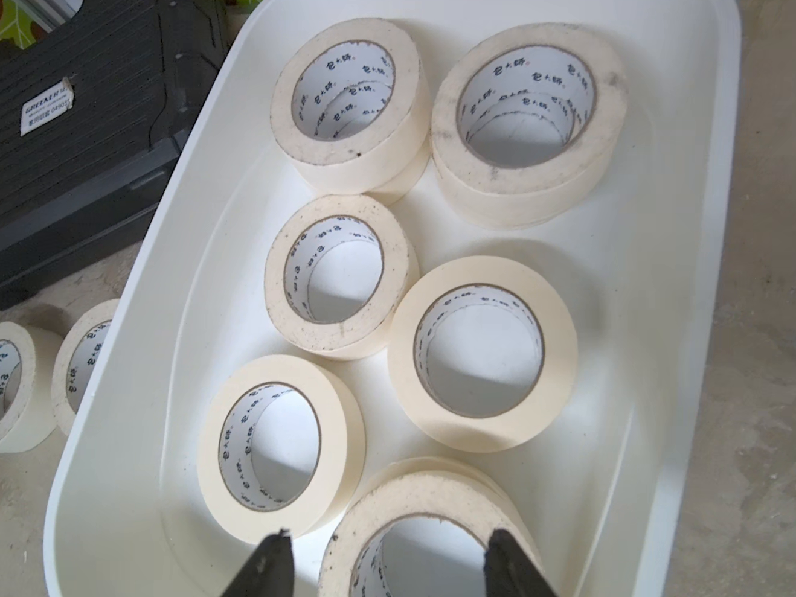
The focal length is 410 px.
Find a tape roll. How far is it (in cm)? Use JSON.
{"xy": [532, 96], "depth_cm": 30.7}
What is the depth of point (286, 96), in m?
0.30
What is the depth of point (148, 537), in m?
0.30
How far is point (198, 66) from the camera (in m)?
0.35
